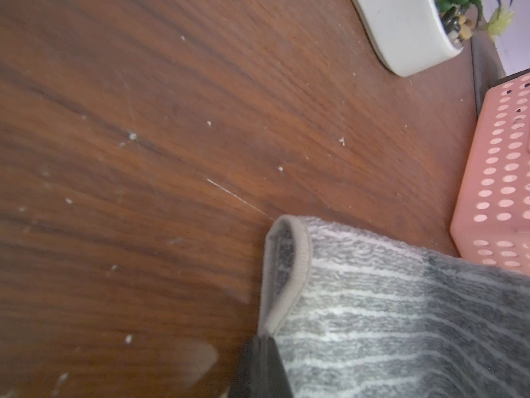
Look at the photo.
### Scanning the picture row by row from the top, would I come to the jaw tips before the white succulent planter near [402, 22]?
no

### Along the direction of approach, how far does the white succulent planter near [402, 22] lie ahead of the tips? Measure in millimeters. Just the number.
121

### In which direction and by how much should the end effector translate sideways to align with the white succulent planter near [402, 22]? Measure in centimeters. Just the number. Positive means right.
9.4

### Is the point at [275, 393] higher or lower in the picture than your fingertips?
lower

